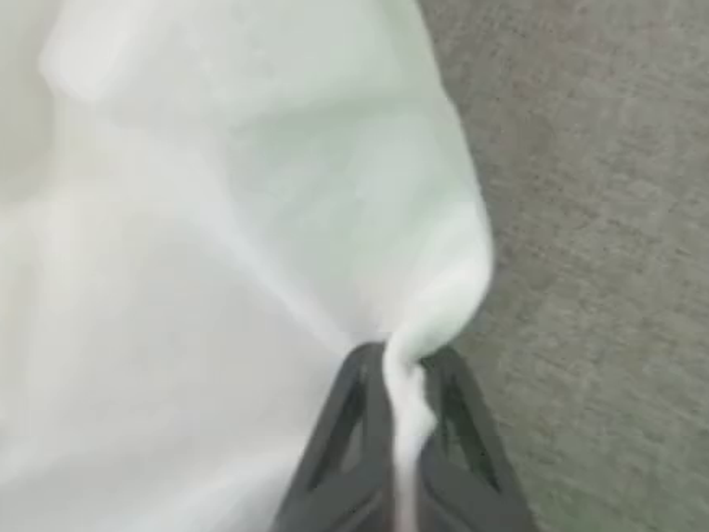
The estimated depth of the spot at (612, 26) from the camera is 131 mm.
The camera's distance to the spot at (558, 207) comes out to 118 mm.
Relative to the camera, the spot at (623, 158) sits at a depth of 122 mm.
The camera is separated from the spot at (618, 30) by 131 mm.
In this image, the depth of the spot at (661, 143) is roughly 123 mm.
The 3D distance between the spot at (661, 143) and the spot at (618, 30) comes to 22 mm.
